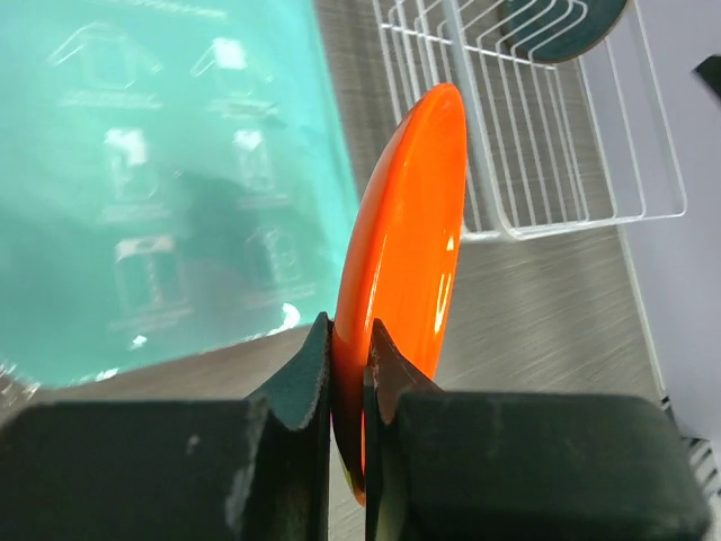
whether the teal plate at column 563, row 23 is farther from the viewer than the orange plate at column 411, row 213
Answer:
Yes.
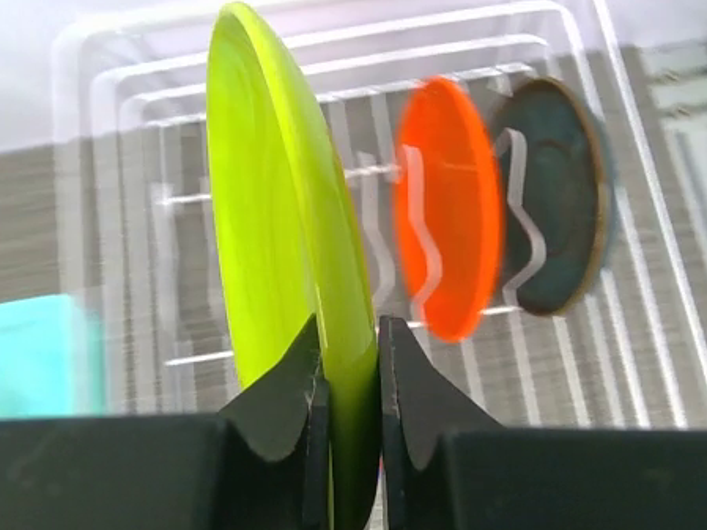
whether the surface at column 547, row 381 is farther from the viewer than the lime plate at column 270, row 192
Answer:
Yes.
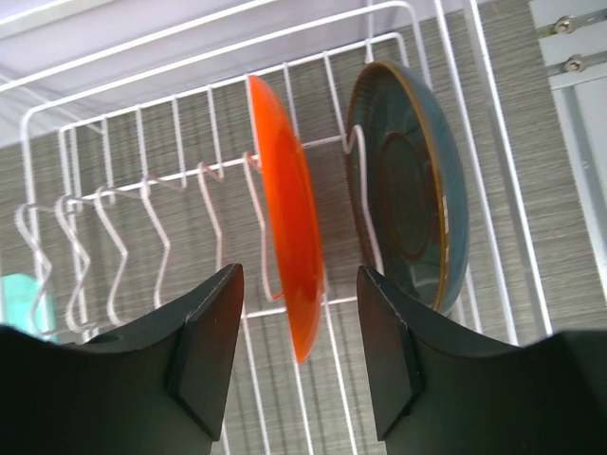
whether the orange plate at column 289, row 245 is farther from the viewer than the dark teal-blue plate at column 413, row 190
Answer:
No.
